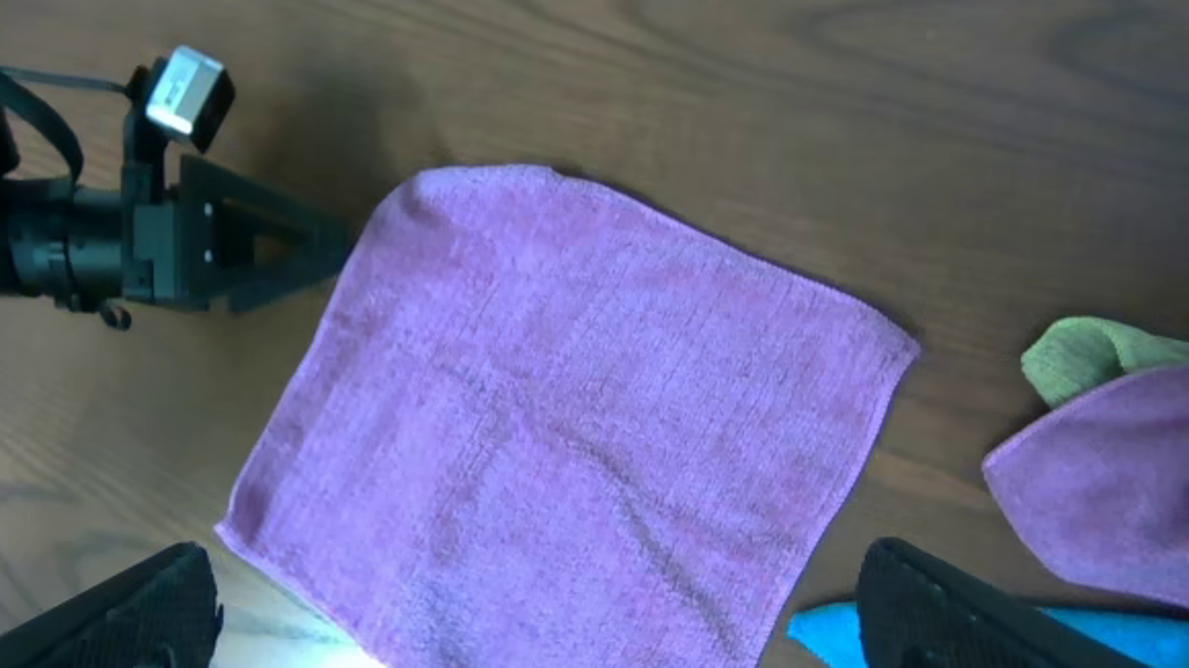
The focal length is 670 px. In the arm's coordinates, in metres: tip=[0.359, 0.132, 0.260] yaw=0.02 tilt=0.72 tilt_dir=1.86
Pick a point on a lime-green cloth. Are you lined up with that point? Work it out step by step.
Lime-green cloth: at (1091, 349)
Going straight down, the gripper lands at: (644, 543)
Error right in the image ≈ 0.210 m
Error up in the image ≈ 0.088 m
Image right, in the arm's axes = (cos(yaw), sin(yaw)) = (cos(0.02), sin(0.02)) = (1.000, 0.020)
Image up, in the arm's axes = (-sin(yaw), cos(yaw)) = (-0.020, 1.000)
Move = error right * image right + error up * image up = 0.210 * (1.000, 0.020) + 0.088 * (-0.020, 1.000) = (0.208, 0.092) m
Target = tip + move = (0.359, 0.132) + (0.208, 0.092) = (0.567, 0.224) m
Distance to move = sqrt(0.208^2 + 0.092^2) = 0.227 m
Lined up (within 0.02 m)? 0.227 >= 0.02, so no
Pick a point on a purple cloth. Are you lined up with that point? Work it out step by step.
Purple cloth: at (558, 457)
Going straight down, the gripper lands at: (644, 543)
Error right in the image ≈ -0.044 m
Error up in the image ≈ 0.045 m
Image right, in the arm's axes = (cos(yaw), sin(yaw)) = (cos(0.02), sin(0.02)) = (1.000, 0.020)
Image up, in the arm's axes = (-sin(yaw), cos(yaw)) = (-0.020, 1.000)
Move = error right * image right + error up * image up = -0.044 * (1.000, 0.020) + 0.045 * (-0.020, 1.000) = (-0.045, 0.044) m
Target = tip + move = (0.359, 0.132) + (-0.045, 0.044) = (0.314, 0.176) m
Distance to move = sqrt((-0.045)^2 + 0.044^2) = 0.063 m
Lined up (within 0.02 m)? 0.063 >= 0.02, so no
